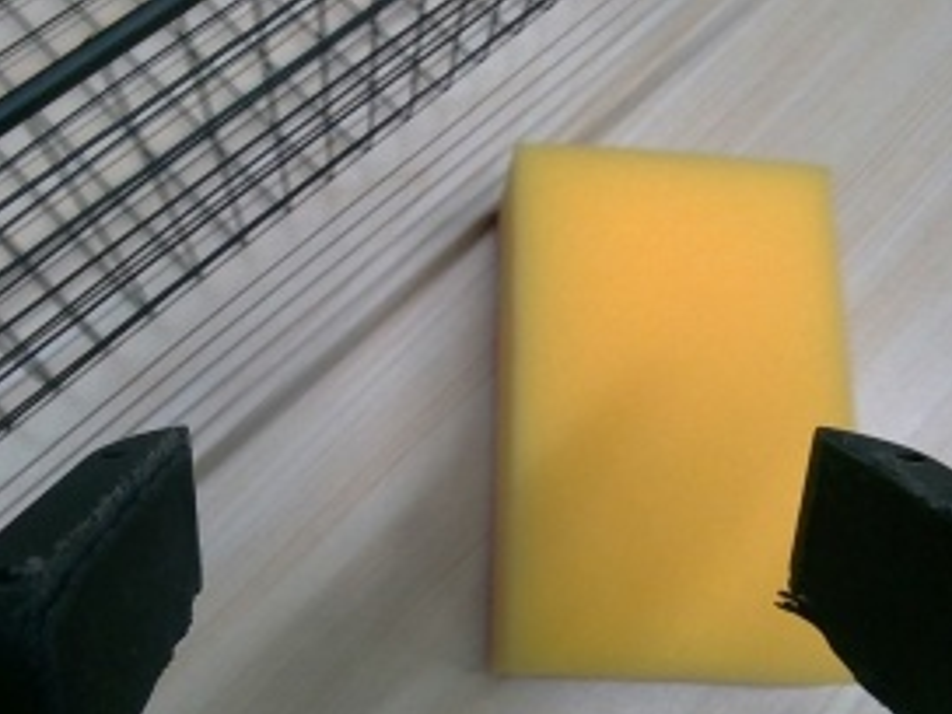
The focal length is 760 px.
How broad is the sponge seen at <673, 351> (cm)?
7.1cm.
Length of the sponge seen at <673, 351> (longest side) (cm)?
10.8cm.
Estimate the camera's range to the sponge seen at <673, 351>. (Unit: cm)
15.3cm.
